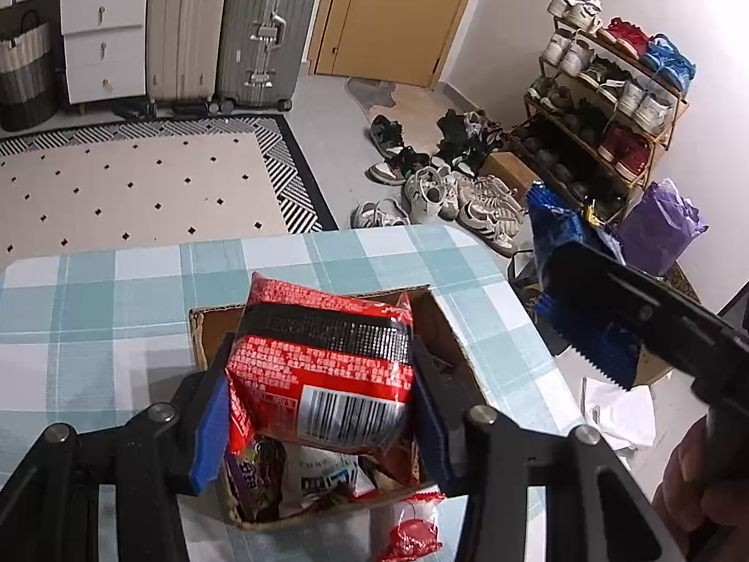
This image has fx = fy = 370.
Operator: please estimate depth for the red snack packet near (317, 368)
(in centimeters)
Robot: Maybe 9.0 cm.
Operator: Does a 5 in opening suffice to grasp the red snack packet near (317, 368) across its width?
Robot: yes
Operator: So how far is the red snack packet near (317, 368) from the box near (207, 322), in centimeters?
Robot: My estimate is 18.5 cm.
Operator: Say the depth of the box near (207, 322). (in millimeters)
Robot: Looks like 254 mm.
